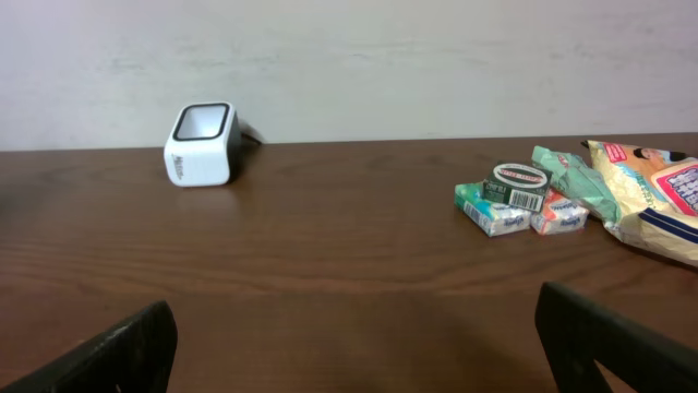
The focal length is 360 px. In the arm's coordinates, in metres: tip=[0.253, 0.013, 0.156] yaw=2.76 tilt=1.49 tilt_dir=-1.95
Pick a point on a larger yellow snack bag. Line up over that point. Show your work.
Larger yellow snack bag: pixel (654, 197)
Going straight down, the gripper lands: below the image
Offset right in the image ≈ 0.320 m
Offset up in the image ≈ 0.258 m
Image right, in the arm's axes = (cos(yaw), sin(yaw)) = (cos(2.76), sin(2.76)) = (-0.928, 0.372)
Image up, in the arm's axes = (-sin(yaw), cos(yaw)) = (-0.372, -0.928)
Move = offset right · image right + offset up · image up = 0.320 · (-0.928, 0.372) + 0.258 · (-0.372, -0.928) = (-0.393, -0.120) m
Target = tip + move = (0.253, 0.013) + (-0.393, -0.120) = (-0.140, -0.107) m
Length of the move = √((-0.393)² + (-0.120)²) = 0.411 m
Lined up already (within 0.02 m)? 0.411 ≥ 0.02, so no
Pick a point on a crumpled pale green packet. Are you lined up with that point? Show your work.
Crumpled pale green packet: pixel (575, 176)
Going straight down, the gripper lands: below the image
Offset right in the image ≈ 0.246 m
Offset up in the image ≈ 0.283 m
Image right, in the arm's axes = (cos(yaw), sin(yaw)) = (cos(2.76), sin(2.76)) = (-0.928, 0.372)
Image up, in the arm's axes = (-sin(yaw), cos(yaw)) = (-0.372, -0.928)
Move = offset right · image right + offset up · image up = 0.246 · (-0.928, 0.372) + 0.283 · (-0.372, -0.928) = (-0.334, -0.171) m
Target = tip + move = (0.253, 0.013) + (-0.334, -0.171) = (-0.081, -0.158) m
Length of the move = √((-0.334)² + (-0.171)²) = 0.375 m
Lined up (within 0.02 m)? 0.375 ≥ 0.02, so no
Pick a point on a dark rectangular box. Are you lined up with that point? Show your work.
Dark rectangular box: pixel (522, 180)
Going straight down, the gripper lands: below the image
Offset right in the image ≈ 0.185 m
Offset up in the image ≈ 0.275 m
Image right, in the arm's axes = (cos(yaw), sin(yaw)) = (cos(2.76), sin(2.76)) = (-0.928, 0.372)
Image up, in the arm's axes = (-sin(yaw), cos(yaw)) = (-0.372, -0.928)
Move = offset right · image right + offset up · image up = 0.185 · (-0.928, 0.372) + 0.275 · (-0.372, -0.928) = (-0.274, -0.186) m
Target = tip + move = (0.253, 0.013) + (-0.274, -0.186) = (-0.021, -0.173) m
Length of the move = √((-0.274)² + (-0.186)²) = 0.331 m
Lined up (within 0.02 m)? 0.331 ≥ 0.02, so no
